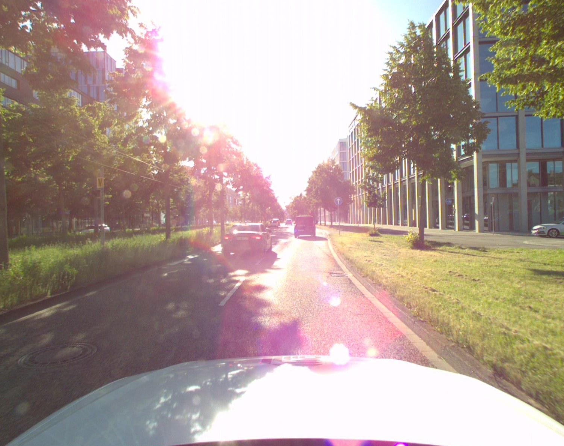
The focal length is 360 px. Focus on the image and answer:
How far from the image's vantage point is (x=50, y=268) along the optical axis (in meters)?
7.79

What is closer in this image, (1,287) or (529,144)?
(1,287)

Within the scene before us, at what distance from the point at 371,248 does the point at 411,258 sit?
463 cm

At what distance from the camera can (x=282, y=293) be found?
7554 millimetres

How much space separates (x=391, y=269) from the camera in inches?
359

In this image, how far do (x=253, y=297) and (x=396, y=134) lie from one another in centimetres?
1124

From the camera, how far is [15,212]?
4065 centimetres

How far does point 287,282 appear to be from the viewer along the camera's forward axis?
28.5 feet

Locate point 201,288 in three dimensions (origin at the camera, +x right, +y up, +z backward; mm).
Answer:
(-1779, -1431, -8117)

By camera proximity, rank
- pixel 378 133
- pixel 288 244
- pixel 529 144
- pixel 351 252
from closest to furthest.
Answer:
1. pixel 351 252
2. pixel 378 133
3. pixel 288 244
4. pixel 529 144

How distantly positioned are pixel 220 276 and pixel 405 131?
10647mm

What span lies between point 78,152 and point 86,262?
24.6m

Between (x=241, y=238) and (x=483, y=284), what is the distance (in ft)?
28.6

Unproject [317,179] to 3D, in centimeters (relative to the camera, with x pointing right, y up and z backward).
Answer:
(564, 681, -5753)

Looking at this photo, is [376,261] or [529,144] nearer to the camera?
[376,261]

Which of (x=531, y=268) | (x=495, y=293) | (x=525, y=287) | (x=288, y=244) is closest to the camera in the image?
(x=495, y=293)

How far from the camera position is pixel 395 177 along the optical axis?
5983 centimetres

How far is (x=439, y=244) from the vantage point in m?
17.1

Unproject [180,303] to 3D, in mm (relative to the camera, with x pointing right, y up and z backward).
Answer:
(-1833, -1439, -6604)

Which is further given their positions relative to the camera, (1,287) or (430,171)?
(430,171)

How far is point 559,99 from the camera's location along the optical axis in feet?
19.5

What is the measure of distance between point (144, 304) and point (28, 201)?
134ft

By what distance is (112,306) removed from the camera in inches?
252
